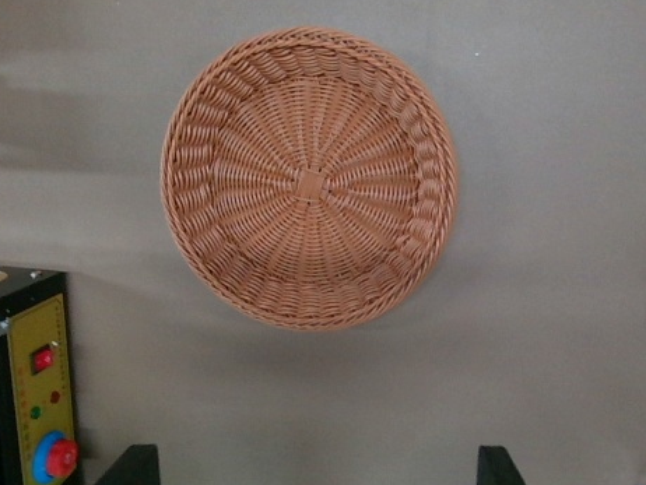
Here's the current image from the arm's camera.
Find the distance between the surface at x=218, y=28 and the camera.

The camera is 57.5 centimetres from the surface at x=218, y=28.

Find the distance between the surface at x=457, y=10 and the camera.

The camera is 54.0 centimetres from the surface at x=457, y=10.

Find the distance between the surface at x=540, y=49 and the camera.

The camera is 53.6 centimetres from the surface at x=540, y=49.

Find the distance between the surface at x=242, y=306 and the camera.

The camera is 57.2 centimetres from the surface at x=242, y=306.

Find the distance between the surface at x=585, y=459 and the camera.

The camera is 61.0 centimetres from the surface at x=585, y=459.

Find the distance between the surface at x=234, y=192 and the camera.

The camera is 59.6 centimetres from the surface at x=234, y=192.

